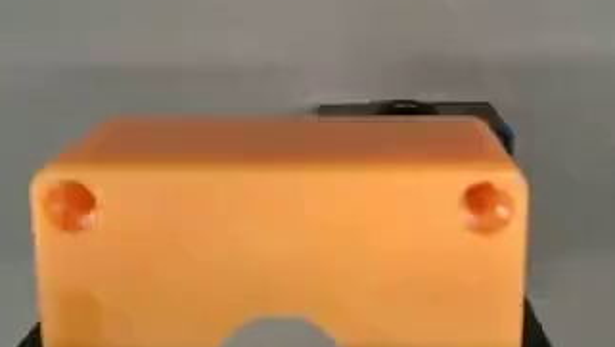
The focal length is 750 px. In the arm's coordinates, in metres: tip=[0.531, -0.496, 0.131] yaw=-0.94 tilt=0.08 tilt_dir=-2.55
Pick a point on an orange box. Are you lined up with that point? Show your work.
Orange box: pixel (179, 229)
Spot straight below the gripper: (299, 313)
Gap right in the picture ≈ -0.016 m
Gap up in the picture ≈ 0.034 m
Picture right, in the arm's axes = (cos(yaw), sin(yaw)) = (cos(-0.94), sin(-0.94)) = (0.590, -0.808)
Picture up, in the arm's axes = (-sin(yaw), cos(yaw)) = (0.808, 0.590)
Move = gap right · picture right + gap up · picture up = -0.016 · (0.590, -0.808) + 0.034 · (0.808, 0.590) = (0.018, 0.033) m
New position = tip + move = (0.531, -0.496) + (0.018, 0.033) = (0.549, -0.463) m
Length of the move = √(0.018² + 0.033²) = 0.038 m
Lined up (within 0.02 m)? 0.038 ≥ 0.02, so no
